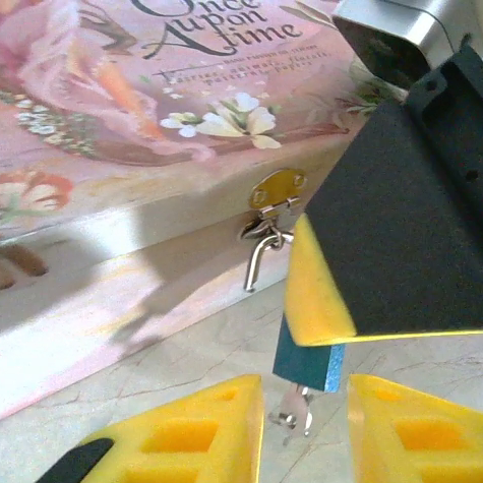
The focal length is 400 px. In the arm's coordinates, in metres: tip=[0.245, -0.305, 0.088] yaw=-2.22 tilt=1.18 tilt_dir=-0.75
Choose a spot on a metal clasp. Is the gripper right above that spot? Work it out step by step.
Metal clasp: at (265, 219)
Spot straight below the gripper: (262, 466)
Gap right in the image ≈ -0.011 m
Gap up in the image ≈ 0.064 m
Image right, in the arm's axes = (cos(yaw), sin(yaw)) = (cos(-2.22), sin(-2.22)) = (-0.605, -0.797)
Image up, in the arm's axes = (-sin(yaw), cos(yaw)) = (0.797, -0.605)
Move = gap right * image right + gap up * image up = -0.011 * (-0.605, -0.797) + 0.064 * (0.797, -0.605) = (0.058, -0.030) m
New position = tip + move = (0.245, -0.305) + (0.058, -0.030) = (0.303, -0.335) m
Distance to move = sqrt(0.058^2 + (-0.030)^2) = 0.065 m
Lined up (within 0.02 m)? 0.065 >= 0.02, so no
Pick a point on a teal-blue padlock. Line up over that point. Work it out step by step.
Teal-blue padlock: at (308, 364)
Spot straight below the gripper: (262, 466)
Gap right in the image ≈ 0.005 m
Gap up in the image ≈ 0.018 m
Image right, in the arm's axes = (cos(yaw), sin(yaw)) = (cos(-2.22), sin(-2.22)) = (-0.605, -0.797)
Image up, in the arm's axes = (-sin(yaw), cos(yaw)) = (0.797, -0.605)
Move = gap right * image right + gap up * image up = 0.005 * (-0.605, -0.797) + 0.018 * (0.797, -0.605) = (0.011, -0.015) m
New position = tip + move = (0.245, -0.305) + (0.011, -0.015) = (0.256, -0.320) m
Distance to move = sqrt(0.011^2 + (-0.015)^2) = 0.019 m
Already lined up (within 0.02 m)? 0.019 < 0.02, so yes
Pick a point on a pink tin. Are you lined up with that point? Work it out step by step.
Pink tin: at (135, 122)
Spot straight below the gripper: (262, 466)
Gap right in the image ≈ -0.054 m
Gap up in the image ≈ 0.072 m
Image right, in the arm's axes = (cos(yaw), sin(yaw)) = (cos(-2.22), sin(-2.22)) = (-0.605, -0.797)
Image up, in the arm's axes = (-sin(yaw), cos(yaw)) = (0.797, -0.605)
Move = gap right * image right + gap up * image up = -0.054 * (-0.605, -0.797) + 0.072 * (0.797, -0.605) = (0.090, -0.001) m
New position = tip + move = (0.245, -0.305) + (0.090, -0.001) = (0.335, -0.306) m
Distance to move = sqrt(0.090^2 + (-0.001)^2) = 0.090 m
Lined up (within 0.02 m)? 0.090 >= 0.02, so no
